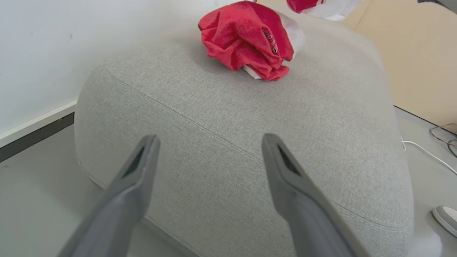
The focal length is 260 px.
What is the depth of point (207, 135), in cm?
34.9
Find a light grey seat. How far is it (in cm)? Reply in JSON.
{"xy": [163, 91], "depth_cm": 37.9}
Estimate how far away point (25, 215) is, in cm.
50.1
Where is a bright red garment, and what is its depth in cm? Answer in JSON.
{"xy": [244, 36], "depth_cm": 38.5}
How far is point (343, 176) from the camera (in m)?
0.328
